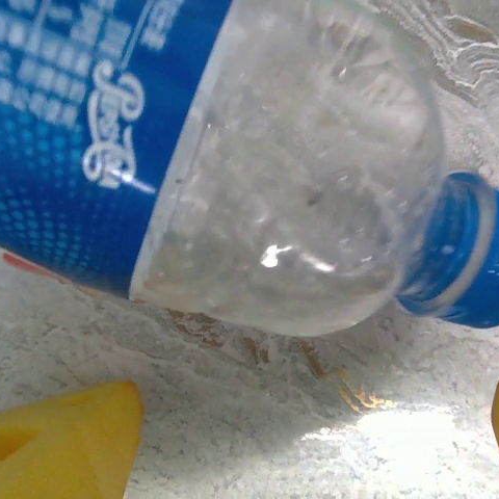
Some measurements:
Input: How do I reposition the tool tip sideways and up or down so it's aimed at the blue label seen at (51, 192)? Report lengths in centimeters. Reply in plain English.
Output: To point right at the blue label seen at (51, 192), I need to shift 3.5 cm left and 5.5 cm up.
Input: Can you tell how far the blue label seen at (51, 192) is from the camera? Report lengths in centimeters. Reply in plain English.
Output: Looking through the camera, the blue label seen at (51, 192) is about 5.4 cm away.
